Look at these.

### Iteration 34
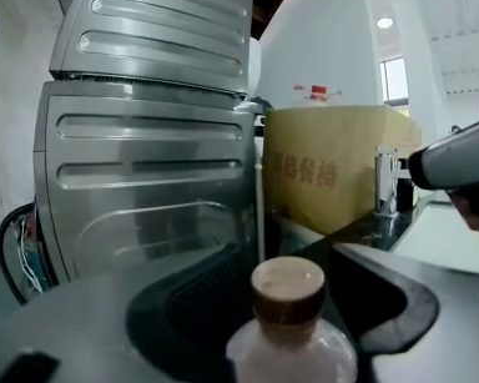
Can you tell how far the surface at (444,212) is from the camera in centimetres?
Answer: 30.0 cm, roughly.
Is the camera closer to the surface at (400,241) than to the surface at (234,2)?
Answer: Yes
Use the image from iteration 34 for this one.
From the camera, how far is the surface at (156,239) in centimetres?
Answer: 42.3 cm.
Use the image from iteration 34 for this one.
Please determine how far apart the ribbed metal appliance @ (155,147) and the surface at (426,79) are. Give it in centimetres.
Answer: My estimate is 197.1 cm.

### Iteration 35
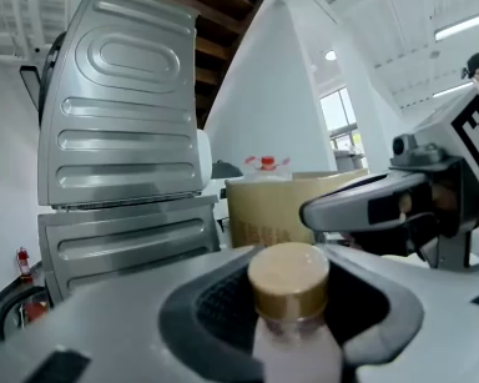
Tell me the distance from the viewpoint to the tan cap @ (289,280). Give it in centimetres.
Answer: 7.6 cm, roughly.
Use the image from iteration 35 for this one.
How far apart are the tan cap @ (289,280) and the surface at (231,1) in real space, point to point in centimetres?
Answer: Roughly 185.3 cm in a straight line.
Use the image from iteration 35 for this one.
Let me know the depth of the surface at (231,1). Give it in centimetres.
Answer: Approximately 108.7 cm.
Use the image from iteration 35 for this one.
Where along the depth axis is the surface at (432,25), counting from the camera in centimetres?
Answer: Estimated at 97.5 cm.
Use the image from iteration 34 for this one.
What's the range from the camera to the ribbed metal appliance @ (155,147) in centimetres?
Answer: The depth is 39.4 cm.
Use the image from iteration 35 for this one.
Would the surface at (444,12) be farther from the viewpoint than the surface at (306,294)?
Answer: Yes
